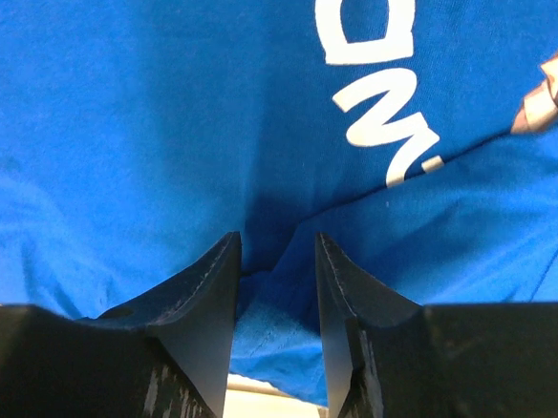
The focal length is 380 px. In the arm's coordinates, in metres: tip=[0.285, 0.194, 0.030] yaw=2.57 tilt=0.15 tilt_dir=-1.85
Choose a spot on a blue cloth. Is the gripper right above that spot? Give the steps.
Blue cloth: at (162, 116)
Going straight down, the gripper lands at: (278, 217)
Gap right in the image ≈ -0.039 m
Gap up in the image ≈ 0.048 m
Image right, in the arm's axes = (cos(yaw), sin(yaw)) = (cos(2.57), sin(2.57)) = (-0.841, 0.541)
Image up, in the arm's axes = (-sin(yaw), cos(yaw)) = (-0.541, -0.841)
Move = gap right × image right + gap up × image up = -0.039 × (-0.841, 0.541) + 0.048 × (-0.541, -0.841) = (0.007, -0.061) m
Target = tip + move = (0.285, 0.194) + (0.007, -0.061) = (0.292, 0.133) m
Length of the move = √(0.007² + (-0.061)²) = 0.061 m
Lined up (within 0.02 m)? 0.061 ≥ 0.02, so no
